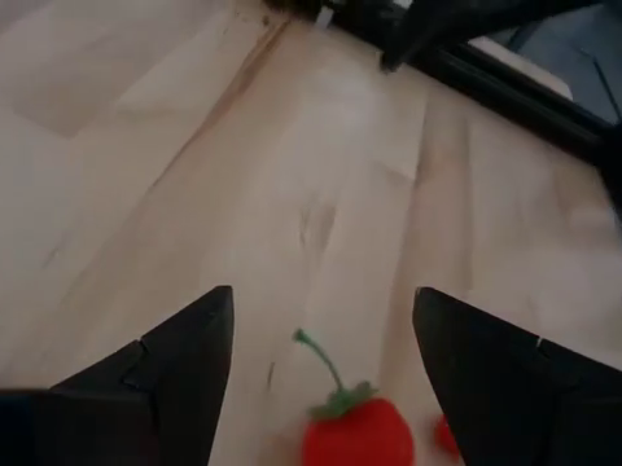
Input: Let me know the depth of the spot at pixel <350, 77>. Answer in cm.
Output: 35
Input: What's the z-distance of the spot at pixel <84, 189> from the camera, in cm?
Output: 19
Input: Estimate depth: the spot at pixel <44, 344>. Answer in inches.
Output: 6
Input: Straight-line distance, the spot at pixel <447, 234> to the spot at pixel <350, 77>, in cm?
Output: 16
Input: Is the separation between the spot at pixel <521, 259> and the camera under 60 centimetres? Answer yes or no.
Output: yes
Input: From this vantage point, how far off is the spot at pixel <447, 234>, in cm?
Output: 27
